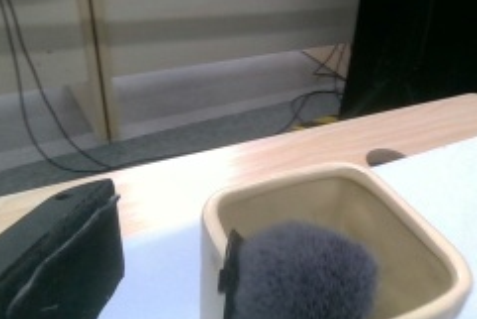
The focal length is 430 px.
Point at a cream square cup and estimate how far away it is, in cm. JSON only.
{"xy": [333, 195], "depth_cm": 19.9}
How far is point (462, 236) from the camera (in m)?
0.33
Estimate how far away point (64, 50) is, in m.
1.20
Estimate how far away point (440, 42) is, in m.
1.30
